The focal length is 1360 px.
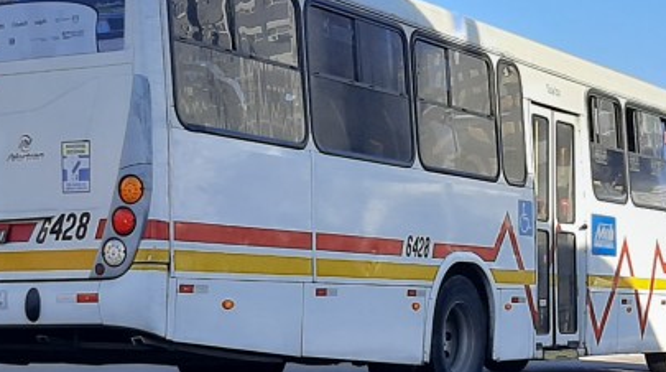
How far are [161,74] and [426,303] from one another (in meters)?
3.64

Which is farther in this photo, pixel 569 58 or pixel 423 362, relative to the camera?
pixel 569 58

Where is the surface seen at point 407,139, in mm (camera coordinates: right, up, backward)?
(610, 387, -11212)

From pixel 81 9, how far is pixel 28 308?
77.2 inches

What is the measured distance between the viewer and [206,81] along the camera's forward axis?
8.99 metres

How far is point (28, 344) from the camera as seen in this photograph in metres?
8.81

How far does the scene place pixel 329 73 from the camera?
404 inches

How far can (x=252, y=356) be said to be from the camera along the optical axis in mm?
9241

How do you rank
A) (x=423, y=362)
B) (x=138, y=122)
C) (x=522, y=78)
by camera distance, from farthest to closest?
(x=522, y=78), (x=423, y=362), (x=138, y=122)

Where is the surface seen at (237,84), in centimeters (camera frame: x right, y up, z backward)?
(-65, 69, -925)

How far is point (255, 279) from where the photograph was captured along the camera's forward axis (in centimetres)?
924

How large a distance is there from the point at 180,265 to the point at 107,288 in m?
0.49

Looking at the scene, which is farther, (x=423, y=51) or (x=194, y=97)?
(x=423, y=51)

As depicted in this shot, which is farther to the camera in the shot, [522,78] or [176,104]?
[522,78]

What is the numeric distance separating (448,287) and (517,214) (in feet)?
4.88

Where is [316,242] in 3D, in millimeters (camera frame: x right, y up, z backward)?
(-120, -413, -9890)

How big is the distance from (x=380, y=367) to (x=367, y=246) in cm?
162

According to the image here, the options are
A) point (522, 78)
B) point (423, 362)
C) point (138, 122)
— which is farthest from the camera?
point (522, 78)

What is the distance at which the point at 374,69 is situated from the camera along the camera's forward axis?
10.9 m

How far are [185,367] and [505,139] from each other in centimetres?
367

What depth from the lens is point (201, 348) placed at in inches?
347

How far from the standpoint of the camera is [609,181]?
14803mm

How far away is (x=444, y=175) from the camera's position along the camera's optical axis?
11.7 metres
